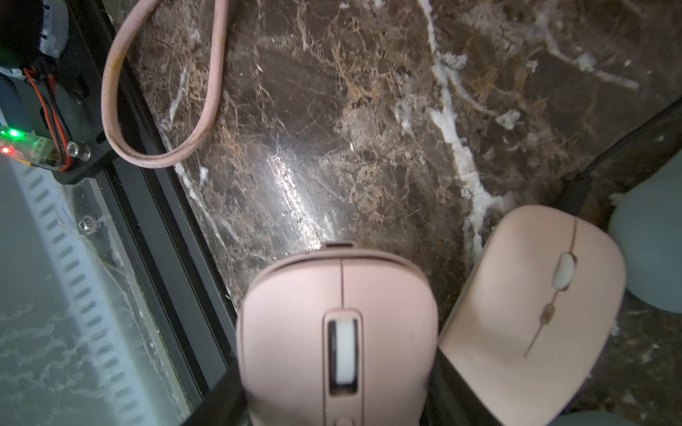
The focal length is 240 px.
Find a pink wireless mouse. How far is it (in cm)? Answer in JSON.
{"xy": [337, 324], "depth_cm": 6.5}
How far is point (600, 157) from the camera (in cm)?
11.4
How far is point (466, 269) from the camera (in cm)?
13.0
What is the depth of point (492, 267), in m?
0.109
